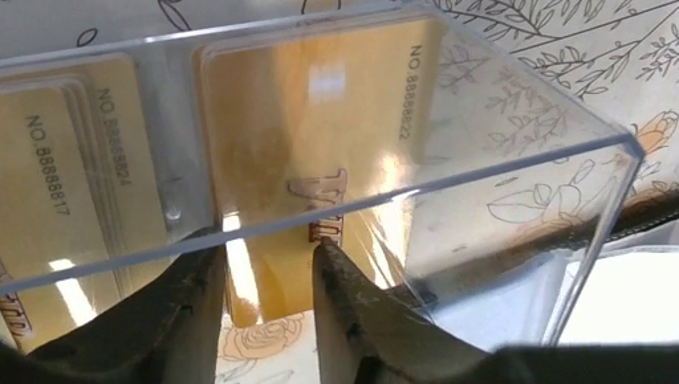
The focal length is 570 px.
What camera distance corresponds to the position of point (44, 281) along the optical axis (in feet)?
0.389

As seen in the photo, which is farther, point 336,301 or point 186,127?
point 186,127

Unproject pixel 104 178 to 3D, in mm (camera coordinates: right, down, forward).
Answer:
(-51, -3, 118)

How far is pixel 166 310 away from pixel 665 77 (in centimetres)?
16.7

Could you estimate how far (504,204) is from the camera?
195 millimetres

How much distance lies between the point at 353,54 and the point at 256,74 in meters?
0.023

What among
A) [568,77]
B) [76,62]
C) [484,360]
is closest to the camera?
[484,360]

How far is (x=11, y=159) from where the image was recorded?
0.106 metres

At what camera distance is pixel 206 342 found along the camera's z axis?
102mm

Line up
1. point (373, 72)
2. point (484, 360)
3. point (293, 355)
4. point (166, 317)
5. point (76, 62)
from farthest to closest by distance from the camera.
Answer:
point (293, 355), point (373, 72), point (76, 62), point (166, 317), point (484, 360)

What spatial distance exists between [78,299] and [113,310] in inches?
2.14

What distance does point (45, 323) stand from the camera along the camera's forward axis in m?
0.132

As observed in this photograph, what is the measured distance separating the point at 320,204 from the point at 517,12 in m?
0.069

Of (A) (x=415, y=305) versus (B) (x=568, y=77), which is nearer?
(B) (x=568, y=77)

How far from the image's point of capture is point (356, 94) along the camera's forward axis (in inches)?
5.28

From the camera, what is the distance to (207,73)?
0.118m

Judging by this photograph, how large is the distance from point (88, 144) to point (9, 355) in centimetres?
8.7

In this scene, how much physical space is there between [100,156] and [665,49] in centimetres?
16.1

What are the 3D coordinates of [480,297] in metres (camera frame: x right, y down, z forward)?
(0.050, 0.038, 0.215)

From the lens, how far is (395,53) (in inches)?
5.29

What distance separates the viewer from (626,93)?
7.16 inches

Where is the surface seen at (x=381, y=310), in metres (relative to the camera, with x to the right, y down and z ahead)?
(0.006, 0.019, 0.095)

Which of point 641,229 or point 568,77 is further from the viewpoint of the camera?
point 641,229
